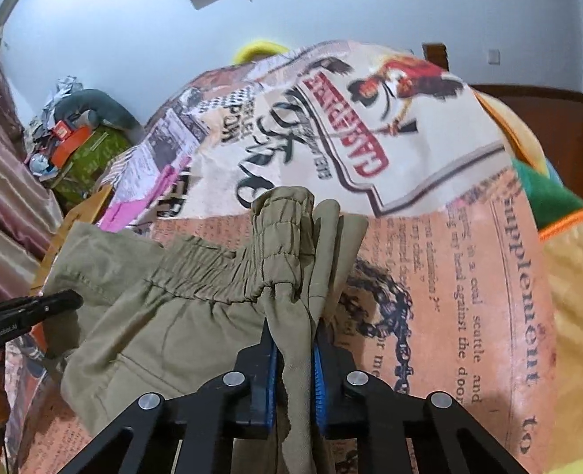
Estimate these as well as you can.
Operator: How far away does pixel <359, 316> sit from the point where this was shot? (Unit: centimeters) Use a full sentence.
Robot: Pixel <359, 316> is at a depth of 16.8 centimeters.
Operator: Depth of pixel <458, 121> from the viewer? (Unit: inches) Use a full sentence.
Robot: Pixel <458, 121> sits 8.7 inches from the camera.
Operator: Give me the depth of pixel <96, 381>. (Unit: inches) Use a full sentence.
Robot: Pixel <96, 381> appears at a camera distance of 5.8 inches.
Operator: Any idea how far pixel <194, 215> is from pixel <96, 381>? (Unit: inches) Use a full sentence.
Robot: Pixel <194, 215> and pixel <96, 381> are 8.5 inches apart.
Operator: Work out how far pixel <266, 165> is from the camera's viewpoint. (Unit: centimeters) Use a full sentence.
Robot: Measured from the camera, pixel <266, 165> is 29.2 centimeters away.
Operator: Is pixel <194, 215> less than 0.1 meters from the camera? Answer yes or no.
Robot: No
